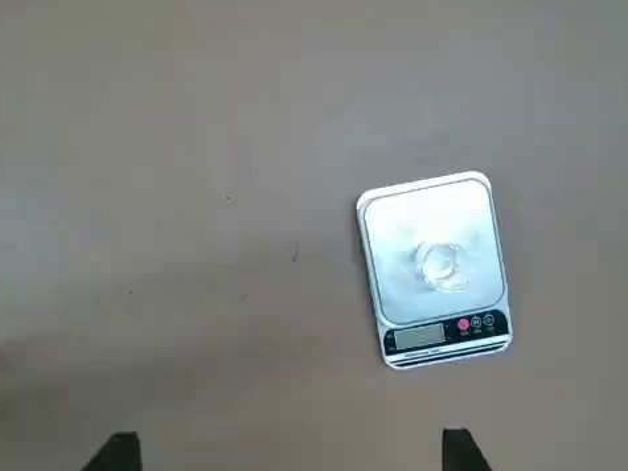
Prompt: Need the scale at pixel (430,232)'s length. I need it in centimeters. Number only.
Response: 20.6

